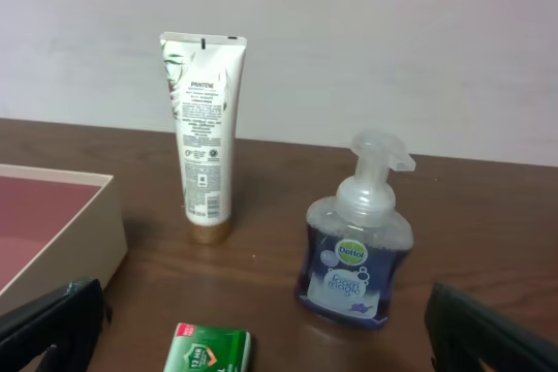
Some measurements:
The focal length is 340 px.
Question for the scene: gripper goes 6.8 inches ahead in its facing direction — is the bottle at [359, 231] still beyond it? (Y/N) N
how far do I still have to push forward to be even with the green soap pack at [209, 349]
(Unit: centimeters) 9.4 centimeters
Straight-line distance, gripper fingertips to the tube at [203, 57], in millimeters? 247 millimeters
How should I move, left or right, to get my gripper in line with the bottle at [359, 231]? right
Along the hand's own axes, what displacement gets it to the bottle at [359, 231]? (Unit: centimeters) 7.1 centimeters right, 6.1 centimeters down, 13.6 centimeters forward
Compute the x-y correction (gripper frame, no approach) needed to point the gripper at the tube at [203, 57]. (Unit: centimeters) 5.1 centimeters left, 5.1 centimeters up
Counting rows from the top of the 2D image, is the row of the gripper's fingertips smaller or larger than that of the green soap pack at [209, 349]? smaller
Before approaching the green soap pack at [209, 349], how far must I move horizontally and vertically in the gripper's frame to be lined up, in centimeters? 3.7 centimeters left, 13.4 centimeters down
